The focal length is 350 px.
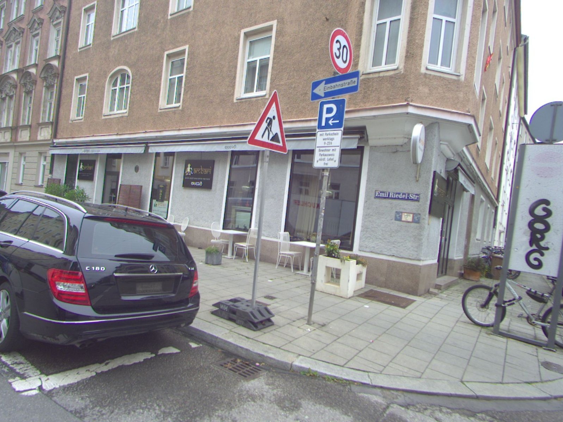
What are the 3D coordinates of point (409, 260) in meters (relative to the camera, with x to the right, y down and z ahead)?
(2.81, 1.06, 7.75)

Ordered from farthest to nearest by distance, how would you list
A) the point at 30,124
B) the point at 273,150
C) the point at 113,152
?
the point at 30,124, the point at 113,152, the point at 273,150

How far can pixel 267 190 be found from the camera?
393 inches

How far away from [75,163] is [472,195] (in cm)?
1795

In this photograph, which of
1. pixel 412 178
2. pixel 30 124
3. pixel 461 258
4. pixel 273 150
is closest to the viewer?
pixel 273 150

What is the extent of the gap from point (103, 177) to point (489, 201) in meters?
19.3

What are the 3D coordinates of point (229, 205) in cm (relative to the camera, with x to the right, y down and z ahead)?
(-165, -16, 1097)

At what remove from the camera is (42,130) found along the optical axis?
18605mm

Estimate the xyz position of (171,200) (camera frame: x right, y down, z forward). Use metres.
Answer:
(-3.94, -0.35, 12.26)

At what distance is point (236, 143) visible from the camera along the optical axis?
10333 millimetres

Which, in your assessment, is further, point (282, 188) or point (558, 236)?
point (282, 188)

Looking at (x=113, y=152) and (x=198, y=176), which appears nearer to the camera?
(x=198, y=176)

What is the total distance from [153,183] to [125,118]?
3461 millimetres

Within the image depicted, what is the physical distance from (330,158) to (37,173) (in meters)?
19.8

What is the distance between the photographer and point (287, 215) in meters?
9.55

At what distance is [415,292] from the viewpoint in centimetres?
758

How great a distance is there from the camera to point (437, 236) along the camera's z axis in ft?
28.6

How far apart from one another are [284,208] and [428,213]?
368cm

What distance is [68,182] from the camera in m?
16.9

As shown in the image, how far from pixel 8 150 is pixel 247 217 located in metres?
19.4

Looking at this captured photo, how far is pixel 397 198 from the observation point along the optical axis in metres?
7.98

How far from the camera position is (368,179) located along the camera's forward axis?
27.4 feet

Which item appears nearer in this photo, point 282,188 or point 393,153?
point 393,153
